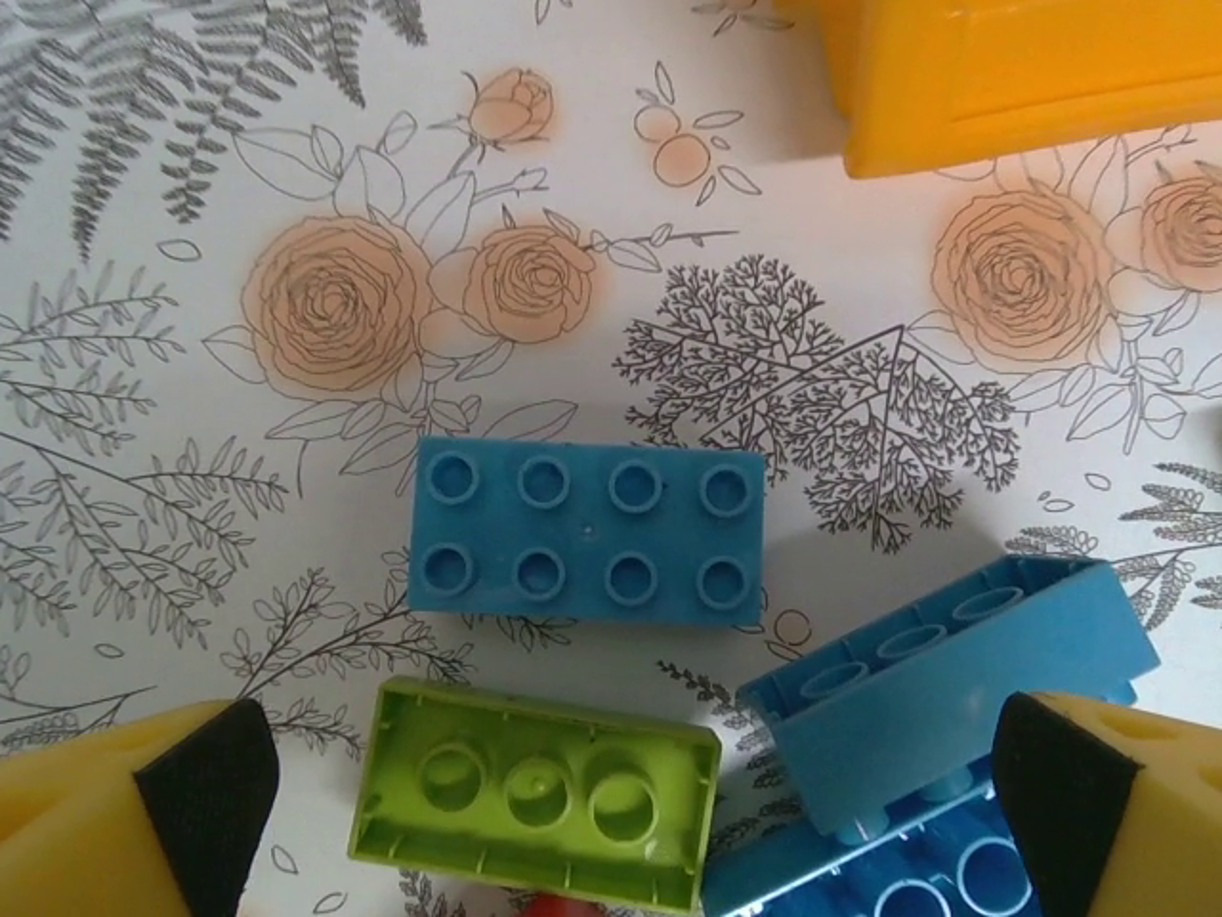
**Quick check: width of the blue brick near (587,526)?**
1.2 in

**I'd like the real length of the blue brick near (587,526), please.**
2.5 in

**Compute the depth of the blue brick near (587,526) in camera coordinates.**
5.2 in

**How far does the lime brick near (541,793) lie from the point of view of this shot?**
5.5 in

